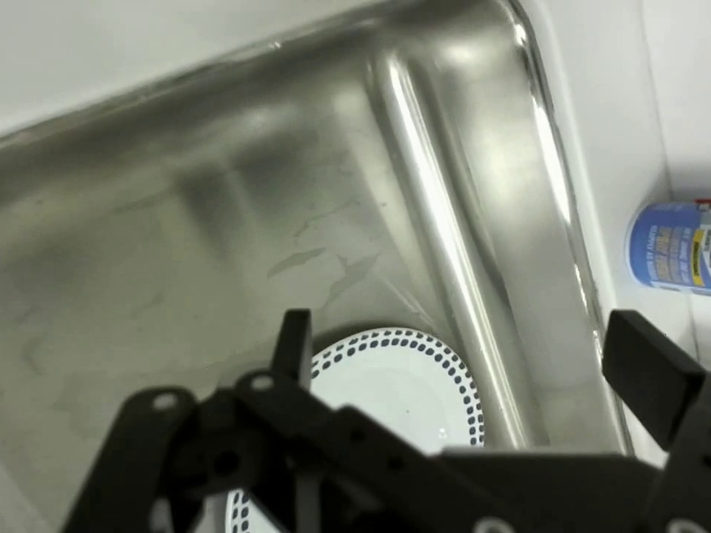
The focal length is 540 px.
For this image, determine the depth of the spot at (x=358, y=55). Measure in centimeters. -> 25.8 cm
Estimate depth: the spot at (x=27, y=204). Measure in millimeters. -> 200 mm
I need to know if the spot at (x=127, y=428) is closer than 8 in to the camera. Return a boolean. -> True
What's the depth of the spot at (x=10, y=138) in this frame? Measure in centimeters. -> 18.4 cm
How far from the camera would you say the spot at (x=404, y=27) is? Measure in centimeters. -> 26.4 cm
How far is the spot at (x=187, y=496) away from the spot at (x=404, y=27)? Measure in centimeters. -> 23.1 cm
